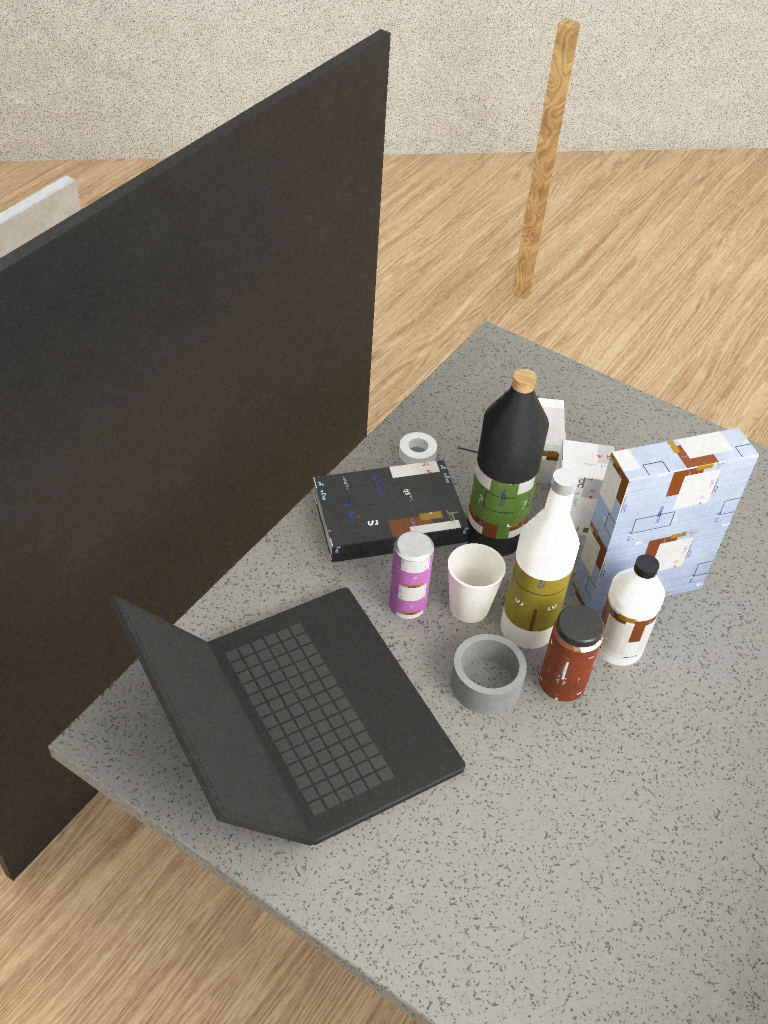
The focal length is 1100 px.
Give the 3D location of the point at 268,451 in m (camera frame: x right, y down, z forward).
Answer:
(-0.216, -0.113, 2.053)

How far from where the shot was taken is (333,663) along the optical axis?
4.787ft

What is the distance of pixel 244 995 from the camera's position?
1867mm

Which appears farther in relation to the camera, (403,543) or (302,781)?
(403,543)

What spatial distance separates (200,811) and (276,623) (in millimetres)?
284

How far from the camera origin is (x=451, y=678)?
145.1 centimetres

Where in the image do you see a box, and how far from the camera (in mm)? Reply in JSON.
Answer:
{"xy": [664, 511], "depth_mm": 1421}

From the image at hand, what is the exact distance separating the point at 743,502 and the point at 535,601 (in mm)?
484

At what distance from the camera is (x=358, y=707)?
55.73 inches

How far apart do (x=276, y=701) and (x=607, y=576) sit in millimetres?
477

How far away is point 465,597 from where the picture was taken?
1.480 m

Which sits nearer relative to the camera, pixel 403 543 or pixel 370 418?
pixel 403 543

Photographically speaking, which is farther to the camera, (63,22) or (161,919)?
(63,22)

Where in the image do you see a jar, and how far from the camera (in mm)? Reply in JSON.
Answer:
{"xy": [571, 653], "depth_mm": 1367}

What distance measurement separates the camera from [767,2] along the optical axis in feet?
11.485

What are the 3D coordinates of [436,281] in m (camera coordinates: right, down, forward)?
(0.156, -0.685, 3.260)

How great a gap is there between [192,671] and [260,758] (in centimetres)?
13.5

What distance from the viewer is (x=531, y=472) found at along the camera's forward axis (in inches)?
58.91

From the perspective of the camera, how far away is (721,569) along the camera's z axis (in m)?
1.622
